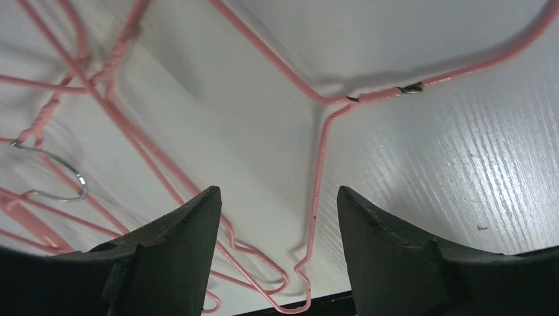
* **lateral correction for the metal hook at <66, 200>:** Left.
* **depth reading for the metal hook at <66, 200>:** 0.23 meters.
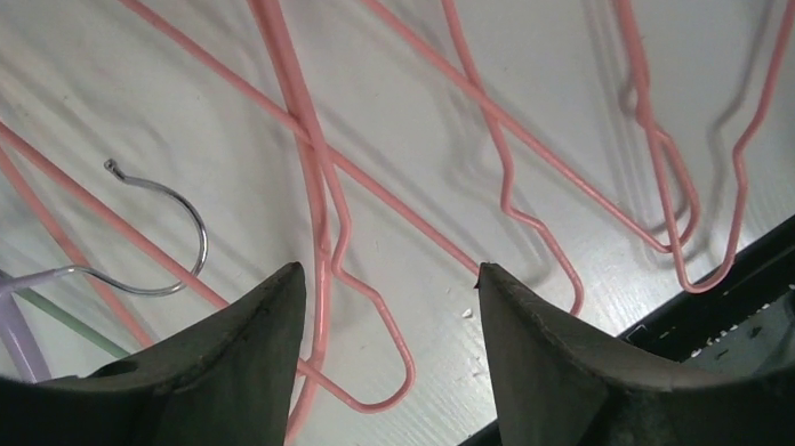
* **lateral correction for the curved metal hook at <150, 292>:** Left.
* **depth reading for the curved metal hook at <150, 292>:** 0.22 meters.
